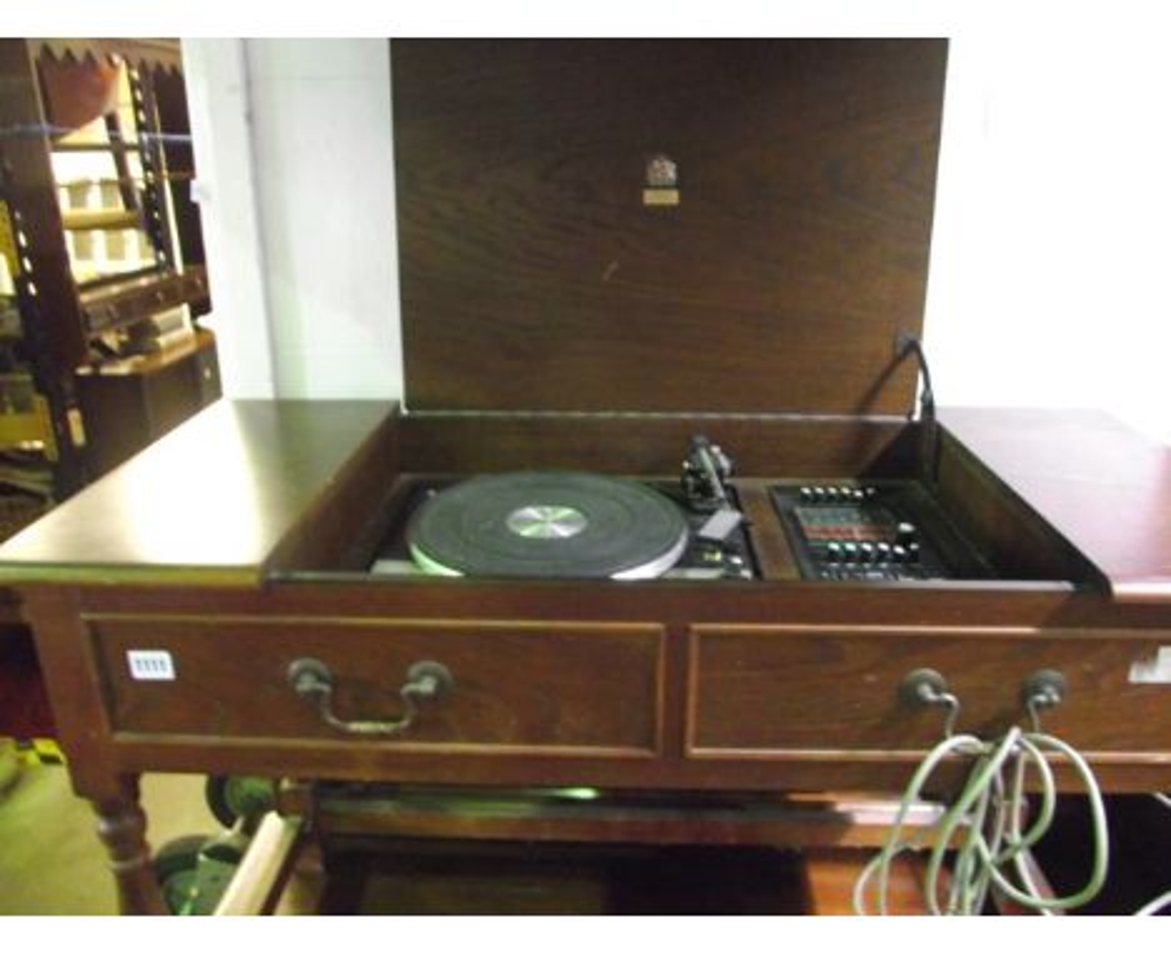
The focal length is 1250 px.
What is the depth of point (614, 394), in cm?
154.4
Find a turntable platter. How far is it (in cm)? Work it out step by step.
Position in the image: (549, 529)
Opposite edges: (409, 529), (686, 529)
Size in the image = 686 - 409 = 277 px
True size ~ 29.0 cm
Distance from the camera = focal length * true size / size in the image = 1250 * 29.0 / 277 = 130.9 cm
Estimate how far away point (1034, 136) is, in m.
1.49
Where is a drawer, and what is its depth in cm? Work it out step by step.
Position in the image: (374, 669)
Opposite edges: (98, 664), (659, 689)
Size in the image = sqrt((659 - 98)**2 + (689 - 664)**2) = 562 px
True size ~ 51.3 cm
Distance from the camera = focal length * true size / size in the image = 1250 * 51.3 / 562 = 114.1 cm
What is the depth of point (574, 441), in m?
1.55
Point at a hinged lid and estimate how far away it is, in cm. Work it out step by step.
Position in the image: (666, 221)
Opposite edges: (401, 226), (932, 211)
Size in the image = sqrt((932 - 401)**2 + (226 - 211)**2) = 531 px
True size ~ 62.3 cm
Distance from the camera = focal length * true size / size in the image = 1250 * 62.3 / 531 = 146.7 cm
